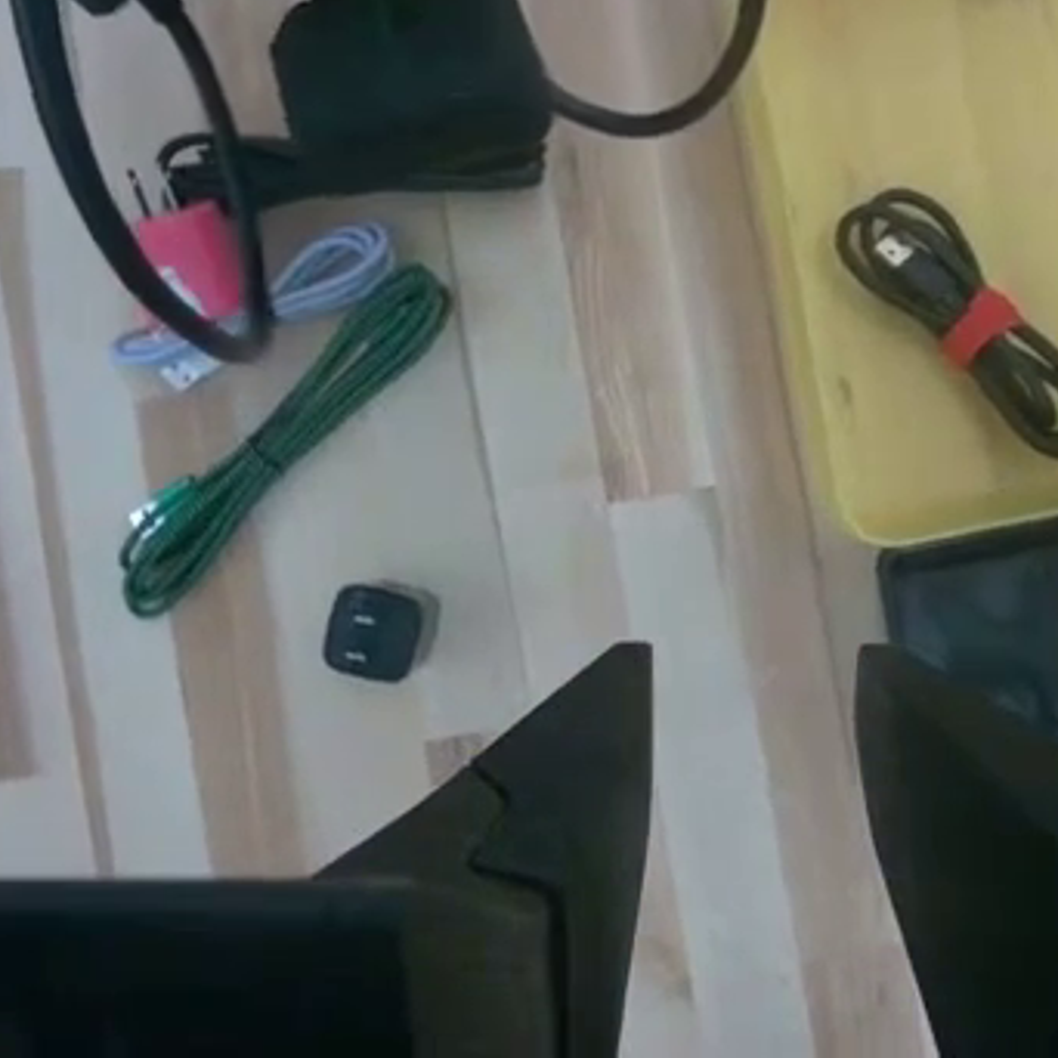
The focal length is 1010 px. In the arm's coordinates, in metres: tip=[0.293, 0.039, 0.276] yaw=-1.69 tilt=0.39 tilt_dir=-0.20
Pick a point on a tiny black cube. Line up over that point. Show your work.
Tiny black cube: pixel (372, 645)
Spot straight below the gripper: (662, 577)
Gap right in the picture ≈ -0.103 m
Gap up in the picture ≈ -0.022 m
Picture right, in the arm's axes = (cos(yaw), sin(yaw)) = (cos(-1.69), sin(-1.69)) = (-0.119, -0.993)
Picture up, in the arm's axes = (-sin(yaw), cos(yaw)) = (0.993, -0.119)
Move = gap right × picture right + gap up × picture up = -0.103 × (-0.119, -0.993) + (-0.022) × (0.993, -0.119) = (-0.010, 0.105) m
Goal = tip + move = (0.293, 0.039) + (-0.010, 0.105) = (0.283, 0.144) m
Distance to move = √((-0.010)² + 0.105²) = 0.105 m
Lined up before moving (within 0.02 m)? 0.105 ≥ 0.02, so no
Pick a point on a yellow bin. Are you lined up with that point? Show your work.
Yellow bin: pixel (1040, 81)
Spot straight below the gripper: (662, 577)
Gap right in the picture ≈ 0.156 m
Gap up in the picture ≈ 0.206 m
Picture right, in the arm's axes = (cos(yaw), sin(yaw)) = (cos(-1.69), sin(-1.69)) = (-0.119, -0.993)
Picture up, in the arm's axes = (-sin(yaw), cos(yaw)) = (0.993, -0.119)
Move = gap right × picture right + gap up × picture up = 0.156 × (-0.119, -0.993) + 0.206 × (0.993, -0.119) = (0.186, -0.179) m
Goal = tip + move = (0.293, 0.039) + (0.186, -0.179) = (0.479, -0.140) m
Distance to move = √(0.186² + (-0.179)²) = 0.258 m
Lined up (within 0.02 m)? 0.258 ≥ 0.02, so no
